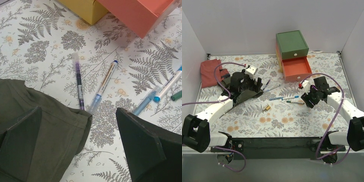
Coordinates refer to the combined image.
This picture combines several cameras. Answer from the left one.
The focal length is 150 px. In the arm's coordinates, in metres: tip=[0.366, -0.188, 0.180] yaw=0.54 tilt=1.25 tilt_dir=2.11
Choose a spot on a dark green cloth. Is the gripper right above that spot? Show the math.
Dark green cloth: at (18, 102)
Where the gripper would land: (79, 127)
Offset right in the image ≈ -0.111 m
Offset up in the image ≈ 0.043 m
Image right, in the arm's axes = (cos(yaw), sin(yaw)) = (cos(0.54), sin(0.54)) = (0.858, 0.514)
Image up, in the arm's axes = (-sin(yaw), cos(yaw)) = (-0.514, 0.858)
Move = offset right × image right + offset up × image up = -0.111 × (0.858, 0.514) + 0.043 × (-0.514, 0.858) = (-0.117, -0.020) m
Goal = tip + move = (0.366, -0.188) + (-0.117, -0.020) = (0.249, -0.208) m
Length of the move = √((-0.117)² + (-0.020)²) = 0.119 m
Lined up (within 0.02 m)? 0.119 ≥ 0.02, so no
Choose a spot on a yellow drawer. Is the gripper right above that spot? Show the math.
Yellow drawer: at (85, 7)
Where the gripper would land: (79, 127)
Offset right in the image ≈ 0.012 m
Offset up in the image ≈ 0.263 m
Image right, in the arm's axes = (cos(yaw), sin(yaw)) = (cos(0.54), sin(0.54)) = (0.858, 0.514)
Image up, in the arm's axes = (-sin(yaw), cos(yaw)) = (-0.514, 0.858)
Move = offset right × image right + offset up × image up = 0.012 × (0.858, 0.514) + 0.263 × (-0.514, 0.858) = (-0.125, 0.232) m
Goal = tip + move = (0.366, -0.188) + (-0.125, 0.232) = (0.241, 0.044) m
Length of the move = √((-0.125)² + 0.232²) = 0.264 m
Lined up (within 0.02 m)? 0.264 ≥ 0.02, so no
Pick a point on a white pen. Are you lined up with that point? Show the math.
White pen: at (104, 85)
Where the gripper would land: (79, 127)
Offset right in the image ≈ 0.052 m
Offset up in the image ≈ 0.090 m
Image right, in the arm's axes = (cos(yaw), sin(yaw)) = (cos(0.54), sin(0.54)) = (0.858, 0.514)
Image up, in the arm's axes = (-sin(yaw), cos(yaw)) = (-0.514, 0.858)
Move = offset right × image right + offset up × image up = 0.052 × (0.858, 0.514) + 0.090 × (-0.514, 0.858) = (-0.002, 0.104) m
Goal = tip + move = (0.366, -0.188) + (-0.002, 0.104) = (0.364, -0.084) m
Length of the move = √((-0.002)² + 0.104²) = 0.104 m
Lined up (within 0.02 m)? 0.104 ≥ 0.02, so no
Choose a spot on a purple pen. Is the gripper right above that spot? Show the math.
Purple pen: at (79, 79)
Where the gripper would land: (79, 127)
Offset right in the image ≈ -0.001 m
Offset up in the image ≈ 0.104 m
Image right, in the arm's axes = (cos(yaw), sin(yaw)) = (cos(0.54), sin(0.54)) = (0.858, 0.514)
Image up, in the arm's axes = (-sin(yaw), cos(yaw)) = (-0.514, 0.858)
Move = offset right × image right + offset up × image up = -0.001 × (0.858, 0.514) + 0.104 × (-0.514, 0.858) = (-0.054, 0.089) m
Goal = tip + move = (0.366, -0.188) + (-0.054, 0.089) = (0.312, -0.099) m
Length of the move = √((-0.054)² + 0.089²) = 0.104 m
Lined up (within 0.02 m)? 0.104 ≥ 0.02, so no
